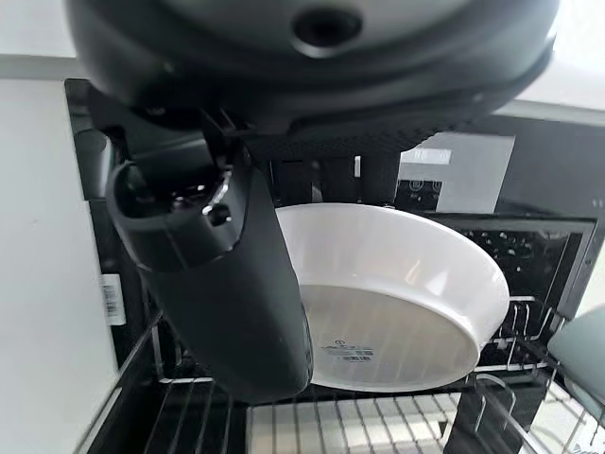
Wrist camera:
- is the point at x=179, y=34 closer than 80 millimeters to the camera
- Yes
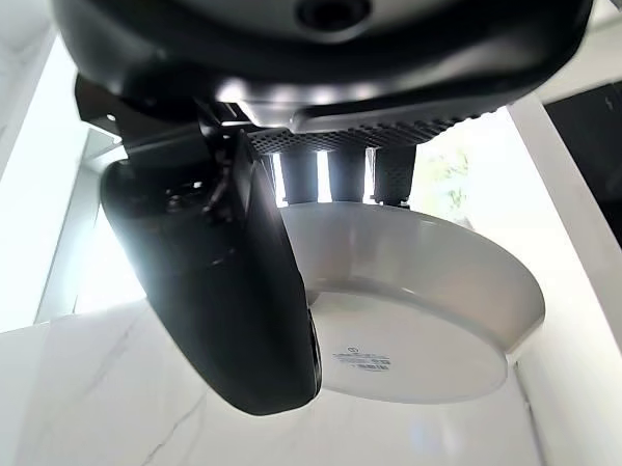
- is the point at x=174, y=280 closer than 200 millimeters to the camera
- Yes
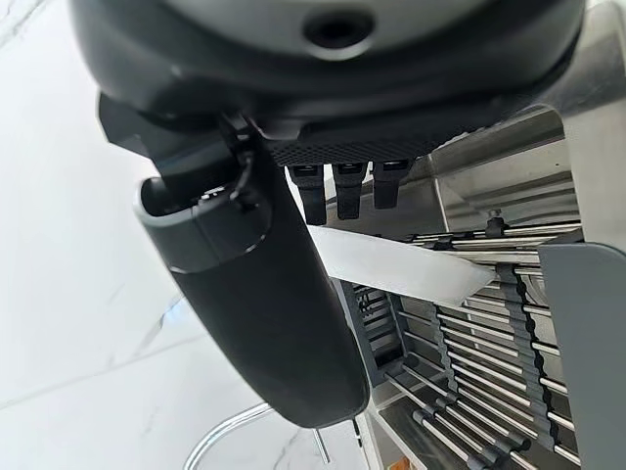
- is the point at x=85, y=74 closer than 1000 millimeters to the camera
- Yes
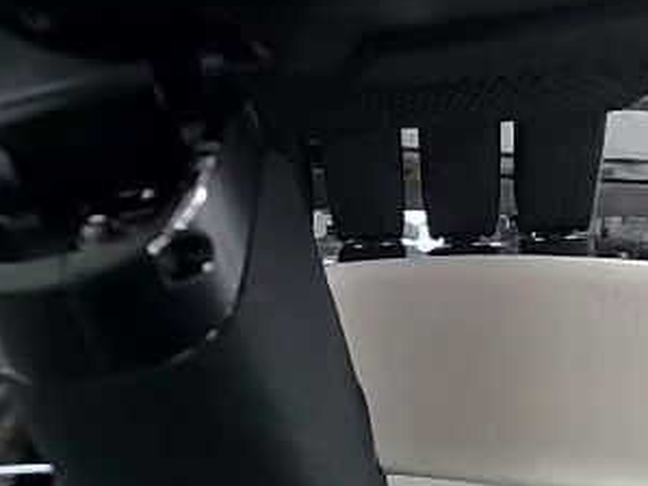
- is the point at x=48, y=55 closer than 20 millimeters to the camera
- No
